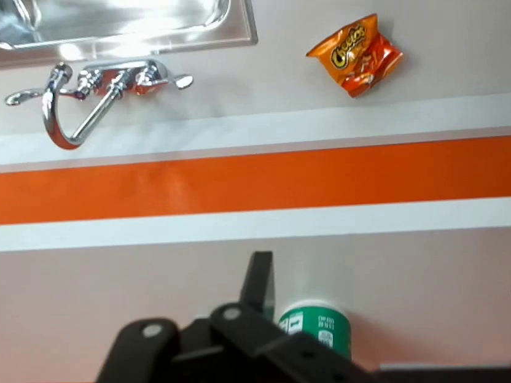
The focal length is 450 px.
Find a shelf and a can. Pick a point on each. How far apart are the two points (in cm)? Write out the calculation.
Shelf: pixel (96, 294), depth ~ 34.2 cm
Can: pixel (325, 321), depth ~ 32.4 cm
Gap across the image ~ 17.4 cm
Depth gap = 34.2 - 32.4 = 1.8 cm
Straight-line distance = sqrt(gap across the image**2 + depth gap**2) = sqrt(17.4**2 + 1.8**2) = 17.5 cm
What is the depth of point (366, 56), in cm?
68.5
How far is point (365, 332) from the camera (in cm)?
36.1
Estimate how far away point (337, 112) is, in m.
0.772
